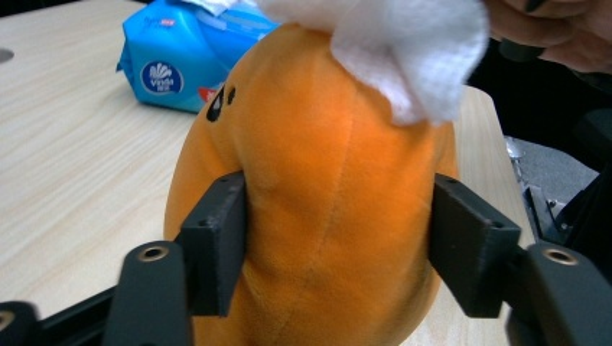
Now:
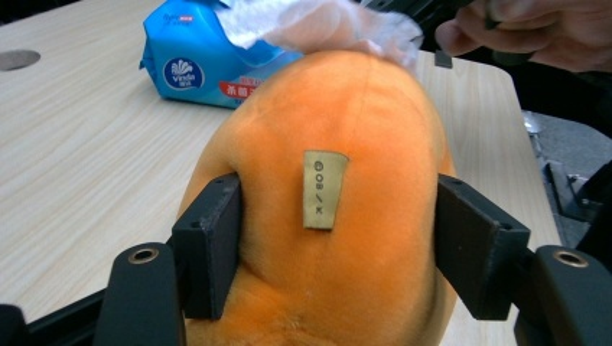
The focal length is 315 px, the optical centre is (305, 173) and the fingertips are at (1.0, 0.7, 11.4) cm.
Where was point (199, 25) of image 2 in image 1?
[181, 29]
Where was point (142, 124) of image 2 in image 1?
[115, 128]
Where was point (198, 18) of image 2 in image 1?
[180, 22]
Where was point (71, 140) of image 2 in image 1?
[35, 141]
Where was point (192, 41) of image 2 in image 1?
[173, 45]
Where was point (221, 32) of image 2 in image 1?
[203, 37]
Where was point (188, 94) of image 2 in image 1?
[166, 99]
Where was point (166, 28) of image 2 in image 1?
[146, 30]
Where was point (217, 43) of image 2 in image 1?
[198, 49]
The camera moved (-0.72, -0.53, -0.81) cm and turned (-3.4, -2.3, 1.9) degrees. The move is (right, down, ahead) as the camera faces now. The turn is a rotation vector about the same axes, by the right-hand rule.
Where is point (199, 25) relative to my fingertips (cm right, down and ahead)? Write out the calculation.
Same point in image 1: (181, 29)
Lens distortion: small, but the point shifts too little to triangulate reliably
Depth by eye: about 25.1 cm
Right of the camera = (x - centre x) * depth / focal length = (199 - 305) * 25.1 / 315 = -8.4 cm
Down from the camera = (y - centre y) * depth / focal length = (25 - 173) * 25.1 / 315 = -11.8 cm
Offset = (right, down, depth) - fingertips = (-8.4, -11.8, 25.1) - (1.0, 0.7, 11.4) = (-9.4, -12.5, 13.7) cm
Between the fingers? no
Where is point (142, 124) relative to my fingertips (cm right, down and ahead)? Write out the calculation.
Same point in image 1: (115, 128)
Lens distortion: small
Corrected for the turn = (115, 128) rotated by (3.4, 2.3, -1.9) degrees = (128, 116)
Shift in x = 128 - 142 = -14 px
Pixels from centre = 128 - 305 = -177 px
Depth = (focal length * move right - pixels from centre * move ahead) / shift = (315 * (-0.72) - (-177) * (-0.81)) / (-14) = (-226.8 - 143.37) / (-14) = -370.17 / (-14) = 26.4 cm
Right of the camera: about -13.9 cm
Down from the camera: about -4.1 cm
Offset = (right, down, depth) - fingertips = (-13.9, -4.1, 26.4) - (1.0, 0.7, 11.4) = (-14.9, -4.8, 15.0) cm
Between the fingers? no
